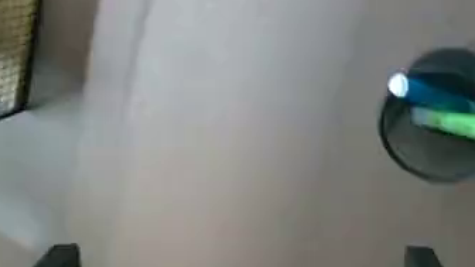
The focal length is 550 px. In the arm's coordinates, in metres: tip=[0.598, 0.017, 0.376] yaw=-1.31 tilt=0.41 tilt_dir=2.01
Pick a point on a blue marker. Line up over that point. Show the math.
Blue marker: at (437, 93)
Spot straight below the gripper: (430, 47)
Error right in the image ≈ 0.020 m
Error up in the image ≈ -0.019 m
Image right, in the arm's axes = (cos(yaw), sin(yaw)) = (cos(-1.31), sin(-1.31)) = (0.258, -0.966)
Image up, in the arm's axes = (-sin(yaw), cos(yaw)) = (0.966, 0.258)
Move = error right × image right + error up × image up = 0.020 × (0.258, -0.966) + (-0.019) × (0.966, 0.258) = (-0.013, -0.024) m
New position = tip + move = (0.598, 0.017) + (-0.013, -0.024) = (0.585, -0.007) m
Distance to move = √((-0.013)² + (-0.024)²) = 0.027 m
Lined up before the move (within 0.02 m)? 0.027 ≥ 0.02, so no
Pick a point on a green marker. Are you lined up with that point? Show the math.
Green marker: at (458, 125)
Spot straight below the gripper: (430, 47)
Error right in the image ≈ 0.035 m
Error up in the image ≈ -0.043 m
Image right, in the arm's axes = (cos(yaw), sin(yaw)) = (cos(-1.31), sin(-1.31)) = (0.258, -0.966)
Image up, in the arm's axes = (-sin(yaw), cos(yaw)) = (0.966, 0.258)
Move = error right × image right + error up × image up = 0.035 × (0.258, -0.966) + (-0.043) × (0.966, 0.258) = (-0.033, -0.045) m
New position = tip + move = (0.598, 0.017) + (-0.033, -0.045) = (0.565, -0.028) m
Distance to move = √((-0.033)² + (-0.045)²) = 0.056 m
Lined up (within 0.02 m)? 0.056 ≥ 0.02, so no
